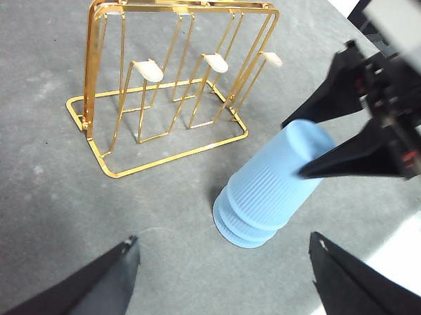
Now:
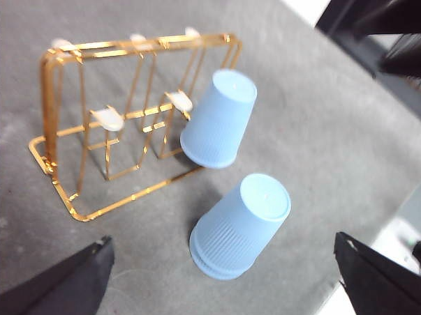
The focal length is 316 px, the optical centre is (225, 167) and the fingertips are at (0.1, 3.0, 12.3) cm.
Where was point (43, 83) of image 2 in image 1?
[88, 34]
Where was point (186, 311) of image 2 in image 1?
[206, 271]
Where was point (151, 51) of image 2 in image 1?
[190, 11]
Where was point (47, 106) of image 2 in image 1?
[90, 55]
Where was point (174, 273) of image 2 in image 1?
[197, 236]
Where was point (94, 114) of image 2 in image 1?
[136, 65]
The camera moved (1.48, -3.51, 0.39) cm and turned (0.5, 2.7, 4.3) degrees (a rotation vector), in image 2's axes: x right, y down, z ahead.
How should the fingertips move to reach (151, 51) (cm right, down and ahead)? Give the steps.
In image 1: (190, 11)
Lens distortion: small
Without the rotation = (190, 11) rotated by (-0.5, -2.7, -4.3) degrees = (163, 17)
Parallax in y = 17 - 51 = -34 px
Pixels from centre = 17 - 167 = -150 px
Depth = (focal length × move down - pixels from centre × move ahead) / parallax = (316 × (-3.51) - (-150) × 0.39) / (-34) = (-1109.16 - (-58.5)) / (-34) = -1050.66 / (-34) = 30.9 cm
Right of the camera = (x - centre x) × depth / focal length = (151 - 225) × 30.9 / 316 = -7.2 cm
Down from the camera = (y - centre y) × depth / focal length = (51 - 167) × 30.9 / 316 = -11.3 cm
Offset = (right, down, depth) - fingertips = (-7.2, -11.3, 30.9) - (0.1, 3.0, 12.3) = (-7.3, -14.3, 18.6) cm
Between the fingers? no
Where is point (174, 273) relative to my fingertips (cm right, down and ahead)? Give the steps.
In image 1: (197, 236)
Lens distortion: small
Without the rotation = (197, 236) rotated by (-0.5, -2.7, -4.3) degrees = (187, 242)
Parallax in y = 242 - 273 = -31 px
Pixels from centre = 242 - 167 = 75 px
Depth = (focal length × move down - pixels from centre × move ahead) / parallax = (316 × (-3.51) - 75 × 0.39) / (-31) = (-1109.16 - 29.25) / (-31) = -1138.41 / (-31) = 36.7 cm
Right of the camera = (x - centre x) × depth / focal length = (174 - 225) × 36.7 / 316 = -5.9 cm
Down from the camera = (y - centre y) × depth / focal length = (273 - 167) × 36.7 / 316 = 12.3 cm
Offset = (right, down, depth) - fingertips = (-5.9, 12.3, 36.7) - (0.1, 3.0, 12.3) = (-6.0, 9.3, 24.4) cm
Between the fingers? no
